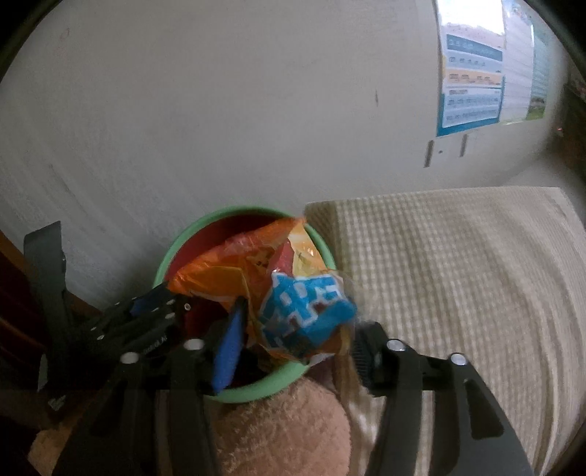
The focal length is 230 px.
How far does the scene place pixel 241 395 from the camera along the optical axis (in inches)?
6.31

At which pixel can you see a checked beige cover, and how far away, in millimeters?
(457, 275), 203 millimeters

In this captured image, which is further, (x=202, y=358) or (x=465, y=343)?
(x=465, y=343)

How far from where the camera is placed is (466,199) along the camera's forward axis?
252 millimetres

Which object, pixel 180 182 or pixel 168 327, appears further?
pixel 180 182

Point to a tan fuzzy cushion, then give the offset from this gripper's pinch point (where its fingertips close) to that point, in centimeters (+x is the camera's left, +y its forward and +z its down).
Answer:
(286, 431), offset (0.6, -0.1, 10.7)

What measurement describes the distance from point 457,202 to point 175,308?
1.154 ft

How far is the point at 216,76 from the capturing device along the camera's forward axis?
239 millimetres

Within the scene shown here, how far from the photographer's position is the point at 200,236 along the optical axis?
314mm

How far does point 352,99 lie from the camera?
0.330m

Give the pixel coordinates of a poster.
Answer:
[472, 80]

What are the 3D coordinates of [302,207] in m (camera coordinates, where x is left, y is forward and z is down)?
(-0.022, 0.492, -0.084)

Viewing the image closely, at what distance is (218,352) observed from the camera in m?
0.071

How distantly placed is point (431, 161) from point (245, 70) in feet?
1.721

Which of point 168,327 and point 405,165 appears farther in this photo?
point 405,165

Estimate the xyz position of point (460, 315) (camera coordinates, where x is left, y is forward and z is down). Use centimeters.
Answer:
(-17.5, 17.7, 7.3)

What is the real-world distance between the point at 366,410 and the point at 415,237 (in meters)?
0.198

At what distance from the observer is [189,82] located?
0.230 m

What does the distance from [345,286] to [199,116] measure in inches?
12.66

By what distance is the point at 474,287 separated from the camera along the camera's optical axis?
7.41 inches
